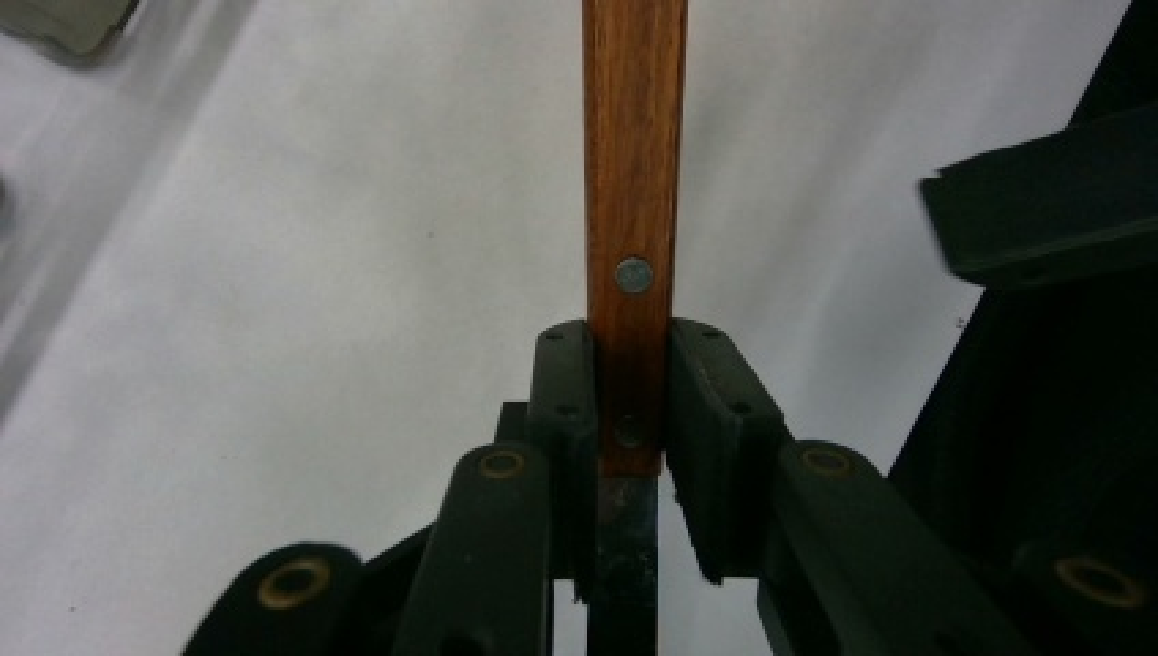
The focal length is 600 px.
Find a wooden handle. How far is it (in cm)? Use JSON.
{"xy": [632, 28], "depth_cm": 7.5}
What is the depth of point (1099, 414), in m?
0.171
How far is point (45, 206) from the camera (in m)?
0.149
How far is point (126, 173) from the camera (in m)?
0.150
